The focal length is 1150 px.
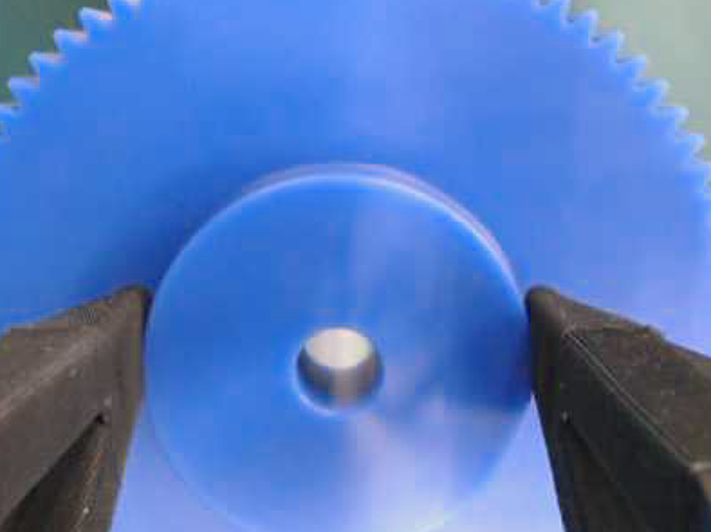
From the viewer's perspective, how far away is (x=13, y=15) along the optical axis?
0.984 ft

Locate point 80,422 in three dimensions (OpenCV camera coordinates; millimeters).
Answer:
(-33, 19, 136)

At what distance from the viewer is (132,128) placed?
0.17 metres

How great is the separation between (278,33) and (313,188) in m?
0.03

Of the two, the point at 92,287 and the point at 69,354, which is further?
the point at 92,287

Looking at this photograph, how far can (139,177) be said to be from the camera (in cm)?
17.2

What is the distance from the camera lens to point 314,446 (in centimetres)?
16.3

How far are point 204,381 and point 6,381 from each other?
0.05m

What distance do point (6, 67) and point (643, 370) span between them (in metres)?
0.22

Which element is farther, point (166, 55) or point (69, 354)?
point (166, 55)

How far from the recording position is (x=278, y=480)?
164 mm

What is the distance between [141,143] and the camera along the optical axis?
0.560 feet

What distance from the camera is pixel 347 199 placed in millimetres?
155

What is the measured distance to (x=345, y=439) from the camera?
0.16m

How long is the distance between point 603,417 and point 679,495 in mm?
28

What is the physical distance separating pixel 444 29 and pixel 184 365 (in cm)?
6.1

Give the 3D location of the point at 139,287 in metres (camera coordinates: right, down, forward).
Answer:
(-0.031, 0.003, 0.166)

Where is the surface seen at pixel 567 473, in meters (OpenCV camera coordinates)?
(0.027, 0.027, 0.147)

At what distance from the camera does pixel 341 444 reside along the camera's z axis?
0.16 meters

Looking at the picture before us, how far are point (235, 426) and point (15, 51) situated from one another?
6.77 inches
